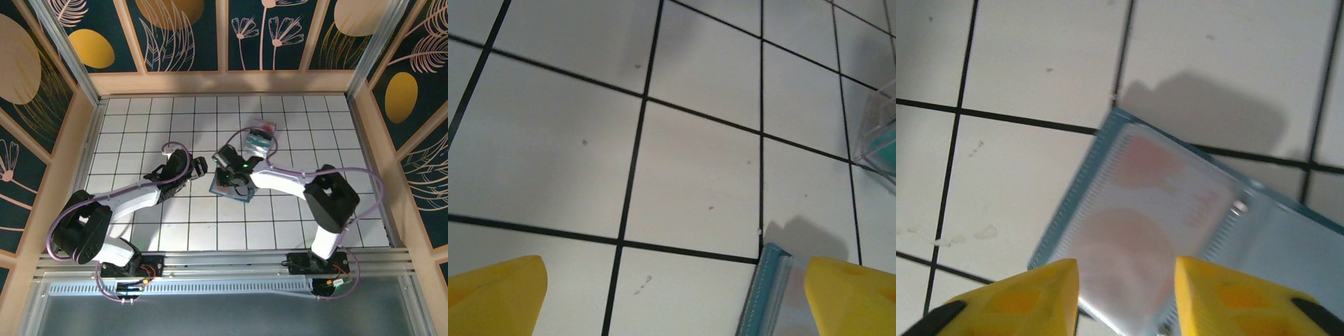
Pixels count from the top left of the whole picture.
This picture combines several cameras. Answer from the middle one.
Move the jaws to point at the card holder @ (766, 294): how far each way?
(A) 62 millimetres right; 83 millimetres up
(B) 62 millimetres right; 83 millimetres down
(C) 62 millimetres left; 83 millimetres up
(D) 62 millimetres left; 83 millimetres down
B
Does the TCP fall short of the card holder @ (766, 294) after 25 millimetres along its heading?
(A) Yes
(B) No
A
